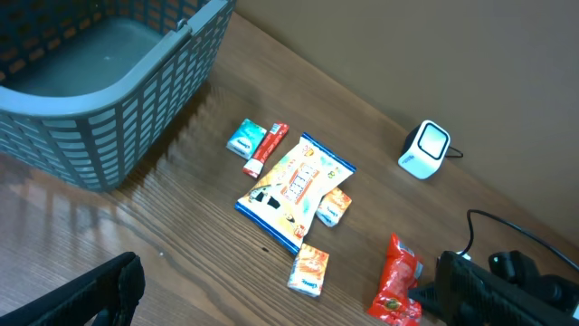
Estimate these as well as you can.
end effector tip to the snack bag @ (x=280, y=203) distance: 44 centimetres
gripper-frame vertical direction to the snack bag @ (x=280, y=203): down
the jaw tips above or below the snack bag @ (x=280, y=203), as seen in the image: below
